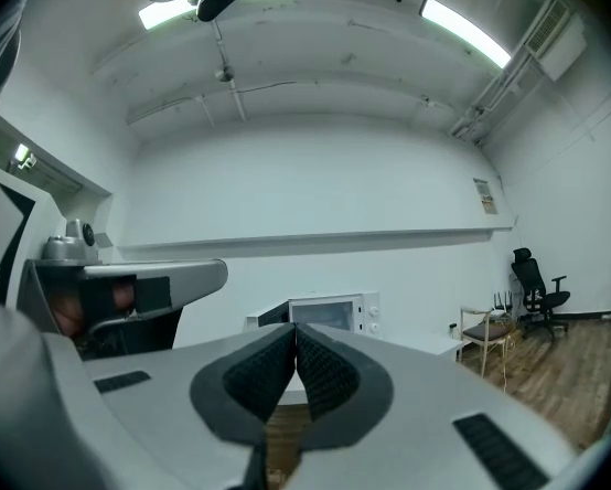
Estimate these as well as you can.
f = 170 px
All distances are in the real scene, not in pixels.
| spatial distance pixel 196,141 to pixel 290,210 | 1.44m. |
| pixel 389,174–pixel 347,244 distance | 0.84m. |
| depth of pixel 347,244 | 1.48m. |
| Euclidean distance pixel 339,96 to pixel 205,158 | 1.61m. |
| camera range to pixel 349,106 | 1.59m. |
